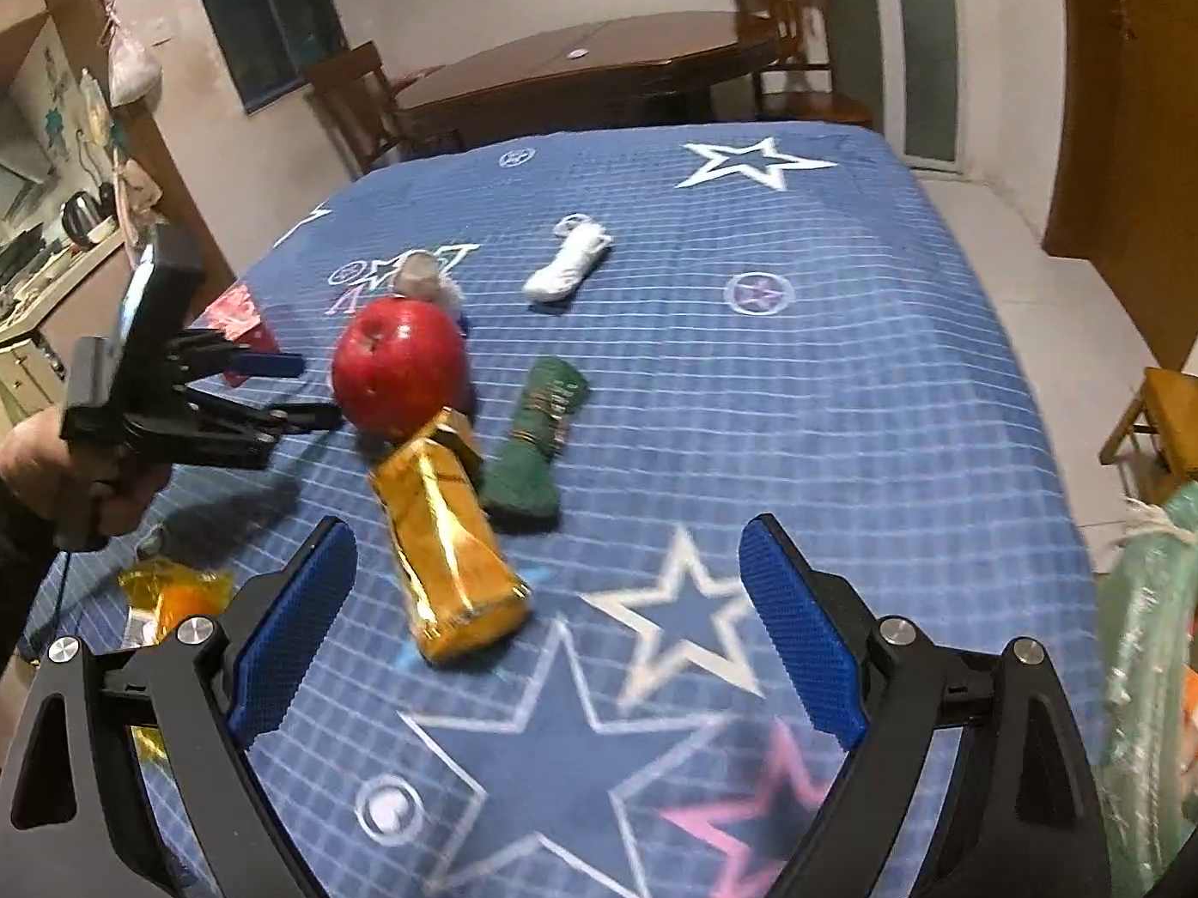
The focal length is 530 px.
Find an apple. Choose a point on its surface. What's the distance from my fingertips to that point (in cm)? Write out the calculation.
Where the fingertips would meet: pixel (551, 517), depth ~ 12.9 cm
Apple: pixel (398, 365), depth ~ 23.9 cm
Ahead = object depth - fingertip depth = 23.9 - 12.9 = 11.0 cm
Right of the fingertips ~ -7.0 cm
Down from the fingertips ~ -4.0 cm
Total distance = sqrt(ahead**2 + right**2 + down**2) = sqrt(11.0**2 + (-7.0)**2 + (-4.0)**2) = 13.6 cm
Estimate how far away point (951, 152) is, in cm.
170.8
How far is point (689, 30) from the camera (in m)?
1.173
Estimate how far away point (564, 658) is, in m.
0.169
